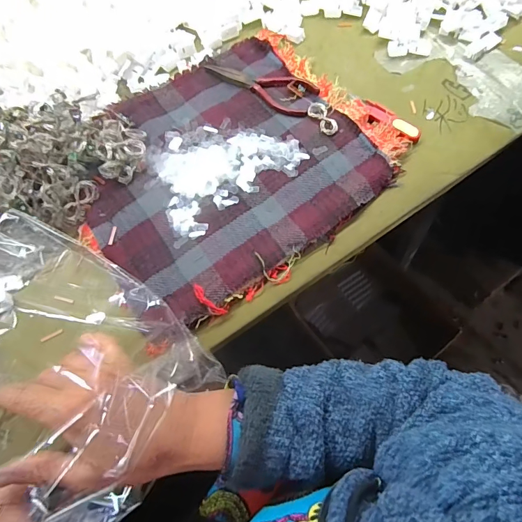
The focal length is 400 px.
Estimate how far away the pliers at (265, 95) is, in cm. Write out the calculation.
Edge pixels: (205, 62), (308, 115)
True size across the line of sight ≈ 14.6 cm
Size in pixels = √((308 − 205)² + (115 − 62)²) = 116 px
Depth = focal length × true size / size in pixels = 400 × 14.6 / 116 = 50.3 cm
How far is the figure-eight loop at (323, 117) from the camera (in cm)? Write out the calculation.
Edge pixels: (311, 102), (336, 133)
True size across the line of sight ≈ 4.7 cm
Size in pixels = √((336 − 311)² + (133 − 102)²) = 40 px
Depth = focal length × true size / size in pixels = 400 × 4.7 / 40 = 47.0 cm
